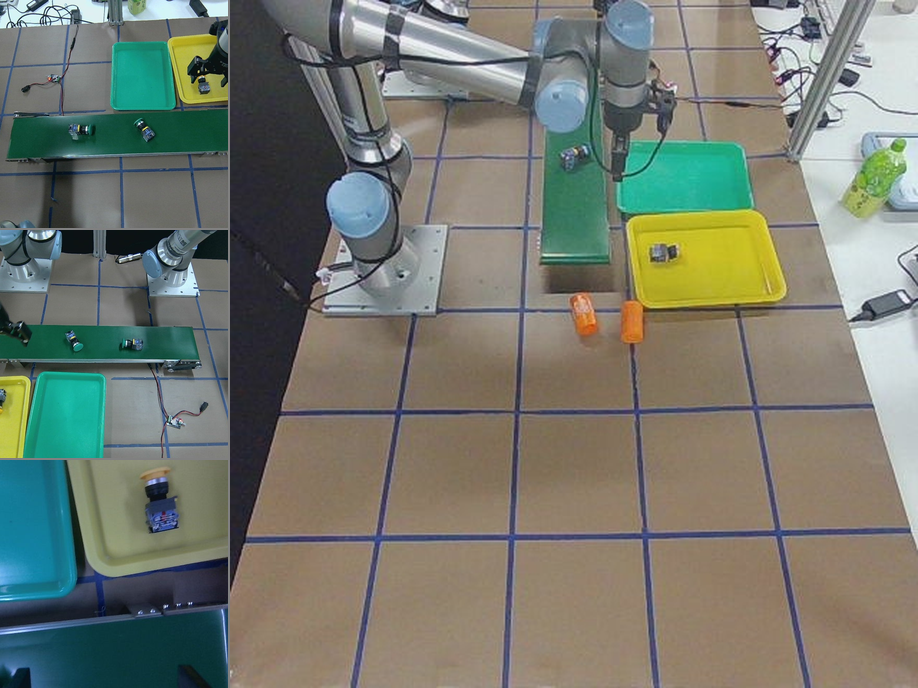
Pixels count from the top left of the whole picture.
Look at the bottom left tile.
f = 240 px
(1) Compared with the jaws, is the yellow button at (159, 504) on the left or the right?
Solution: right
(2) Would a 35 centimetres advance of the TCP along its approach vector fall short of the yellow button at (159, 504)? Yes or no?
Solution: no
